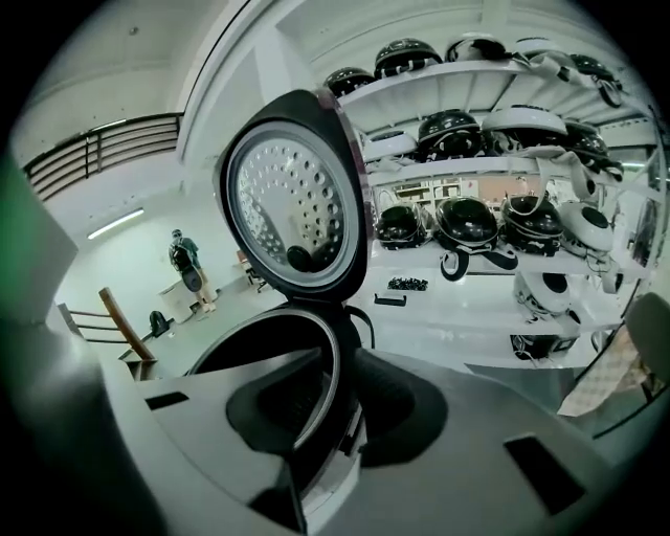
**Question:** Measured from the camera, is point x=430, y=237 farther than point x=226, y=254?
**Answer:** No

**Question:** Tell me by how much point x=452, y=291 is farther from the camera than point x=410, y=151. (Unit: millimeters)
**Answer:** 390

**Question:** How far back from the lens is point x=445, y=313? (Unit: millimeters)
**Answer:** 861

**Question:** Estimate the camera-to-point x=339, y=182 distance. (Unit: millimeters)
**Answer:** 142

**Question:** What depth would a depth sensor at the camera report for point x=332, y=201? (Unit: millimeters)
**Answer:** 163

